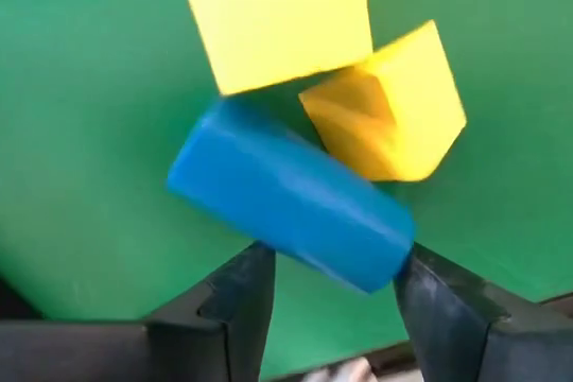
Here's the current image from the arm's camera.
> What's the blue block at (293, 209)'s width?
Around 0.027 m across.
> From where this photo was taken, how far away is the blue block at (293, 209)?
It's 0.081 m away.
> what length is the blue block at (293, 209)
About 0.060 m, I think.
